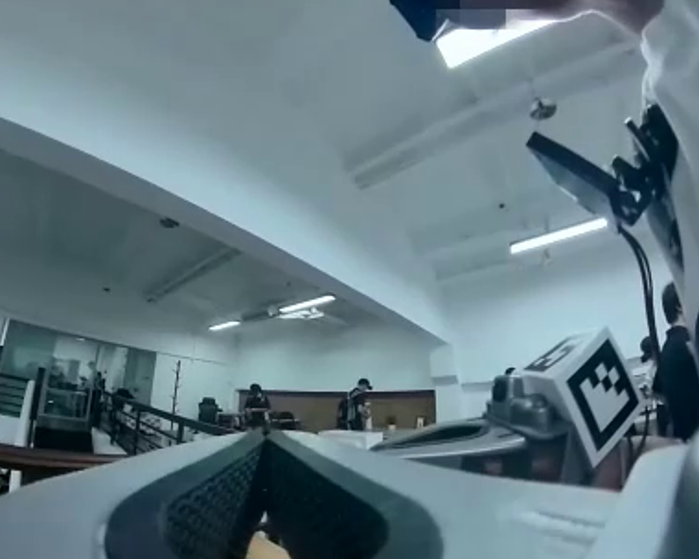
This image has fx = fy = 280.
1. Estimate how far pixel column 350, row 144 lies from pixel column 333, row 433 in the physical scene. Report lengths in meters.
2.7
2. I need to know which of pixel column 501, row 239 and pixel column 350, row 144 is farther from the camera.
pixel column 501, row 239
3. Let me know the depth of pixel column 94, row 331. Report lengths in meters.
3.4
